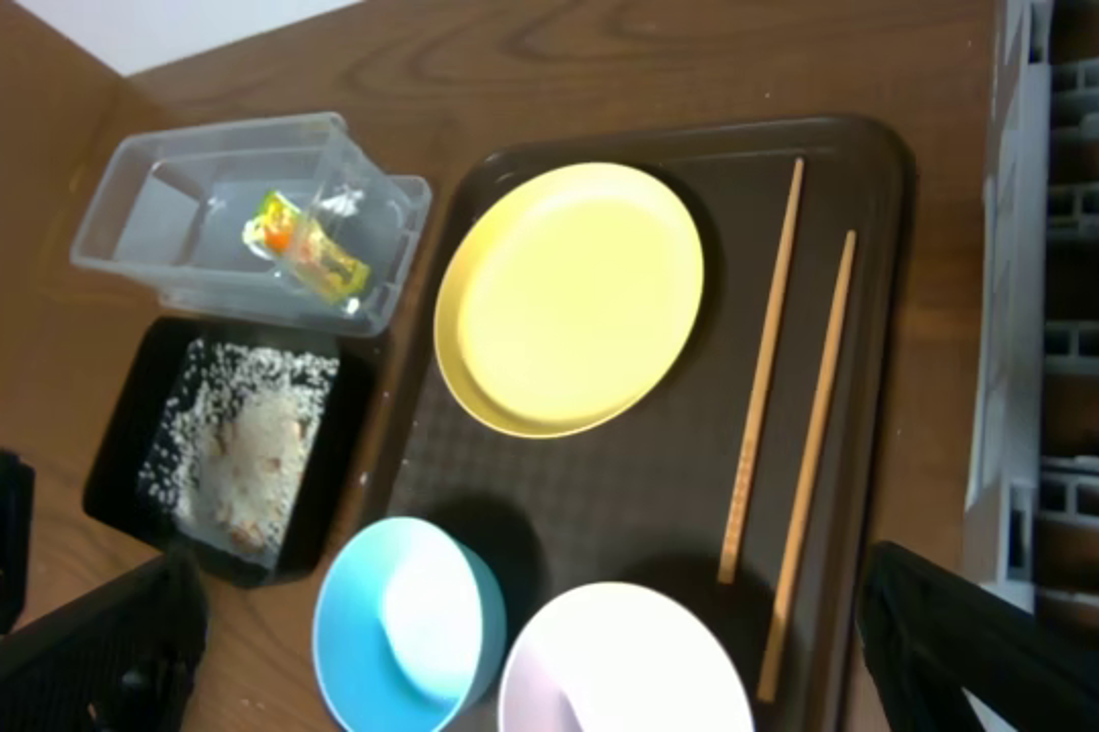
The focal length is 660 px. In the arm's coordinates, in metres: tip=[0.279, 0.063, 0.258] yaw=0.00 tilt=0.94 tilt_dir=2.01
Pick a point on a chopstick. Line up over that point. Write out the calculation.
Chopstick: at (772, 663)
Going straight down, the gripper lands at: (805, 626)
Gap right in the image: about -0.017 m
Gap up in the image: about -0.016 m
Image right, in the arm's axes = (cos(yaw), sin(yaw)) = (cos(0.00), sin(0.00)) = (1.000, 0.000)
Image up, in the arm's axes = (-sin(yaw), cos(yaw)) = (0.000, 1.000)
Move = gap right * image right + gap up * image up = -0.017 * (1.000, 0.000) + (-0.016) * (0.000, 1.000) = (-0.017, -0.016) m
Target = tip + move = (0.279, 0.063) + (-0.017, -0.016) = (0.262, 0.047) m
Length of the move = sqrt((-0.017)^2 + (-0.016)^2) = 0.023 m
Lined up before the move (within 0.02 m)? 0.023 >= 0.02, so no
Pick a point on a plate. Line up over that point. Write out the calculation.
Plate: at (568, 303)
Going straight down, the gripper lands at: (805, 626)
Gap right in the image: about -0.113 m
Gap up in the image: about 0.194 m
Image right, in the arm's axes = (cos(yaw), sin(yaw)) = (cos(0.00), sin(0.00)) = (1.000, 0.000)
Image up, in the arm's axes = (-sin(yaw), cos(yaw)) = (0.000, 1.000)
Move = gap right * image right + gap up * image up = -0.113 * (1.000, 0.000) + 0.194 * (0.000, 1.000) = (-0.113, 0.194) m
Target = tip + move = (0.279, 0.063) + (-0.113, 0.194) = (0.166, 0.257) m
Length of the move = sqrt((-0.113)^2 + 0.194^2) = 0.225 m
Lined up before the move (within 0.02 m)? 0.225 >= 0.02, so no
